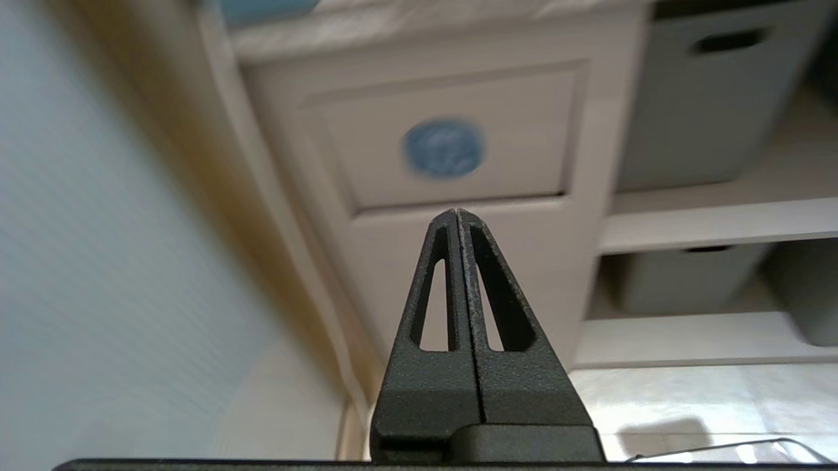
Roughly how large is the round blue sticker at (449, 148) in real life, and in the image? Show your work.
Actual span ~ 9.8 cm
Opposite edges: (403, 148), (482, 148)
Span in pixels = 482 - 403 = 79 px
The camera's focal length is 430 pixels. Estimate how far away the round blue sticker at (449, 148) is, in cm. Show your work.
Distance from the camera = focal length * actual span / span in pixels = 430 * 9.8 / 79 = 53.3 cm
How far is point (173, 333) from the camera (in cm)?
43.5
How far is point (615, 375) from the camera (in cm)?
98.1
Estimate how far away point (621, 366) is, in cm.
98.2
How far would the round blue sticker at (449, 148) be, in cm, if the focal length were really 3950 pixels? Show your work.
Distance from the camera = focal length * actual span / span in pixels = 3950 * 9.8 / 79 = 490.0 cm
